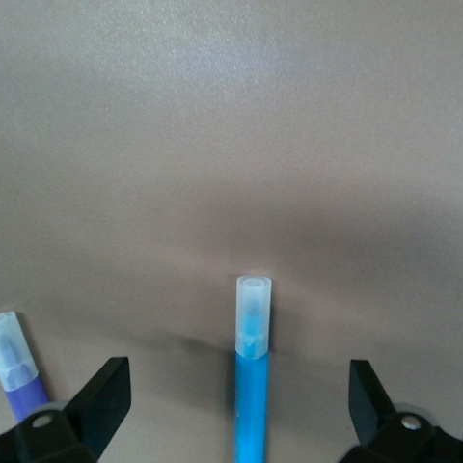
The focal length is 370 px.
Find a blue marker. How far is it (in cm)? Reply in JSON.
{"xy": [252, 289], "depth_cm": 16.8}
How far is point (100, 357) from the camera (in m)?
0.186
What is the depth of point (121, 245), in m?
0.171
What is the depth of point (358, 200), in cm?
16.0
